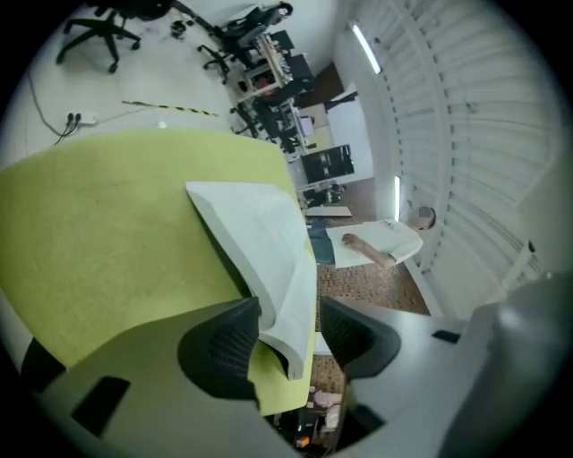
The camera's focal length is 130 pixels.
Question: Find the distance between pixel <401, 214> and the camera. Report lengths in feet. Leave out the unit.
Answer: 10.2

Question: how far away is pixel <388, 188> from the camera in this shot
Report lengths in feet. Leave out the unit.
Answer: 10.6

Question: Compare the depth of pixel <319, 284> and pixel <286, 106>. Which is farther?
Answer: pixel <319, 284>

Question: Checking: how far is pixel <403, 168> from my camera right now (feet)? Leave out the unit.
Answer: 8.3

Question: Estimate the true distance between pixel <187, 199> and pixel <318, 351>. Report lengths in feet. Leave out the unit.
Answer: 8.0

Question: Can you estimate how far pixel <319, 284> is from pixel <388, 188> (feet)? Leave out the unit.
Answer: 10.5

Question: Which one is deeper in the image, pixel <187, 199> or pixel <318, 351>?
Answer: pixel <318, 351>

